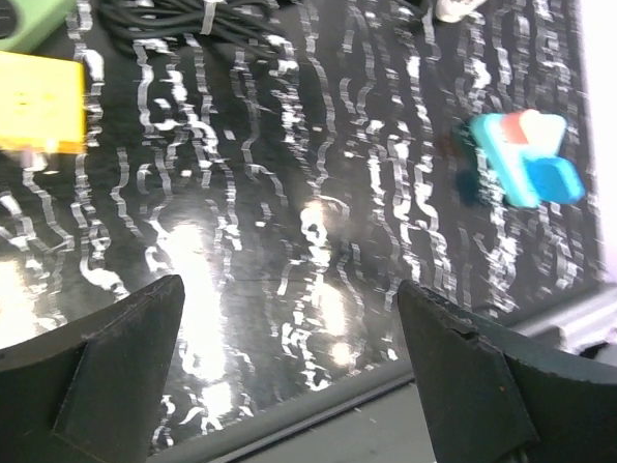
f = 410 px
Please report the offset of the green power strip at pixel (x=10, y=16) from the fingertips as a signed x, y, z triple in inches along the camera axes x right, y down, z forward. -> [-8.4, -7.2, 5.9]
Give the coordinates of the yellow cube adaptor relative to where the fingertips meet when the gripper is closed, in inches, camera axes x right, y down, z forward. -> [-7.3, -4.6, 5.2]
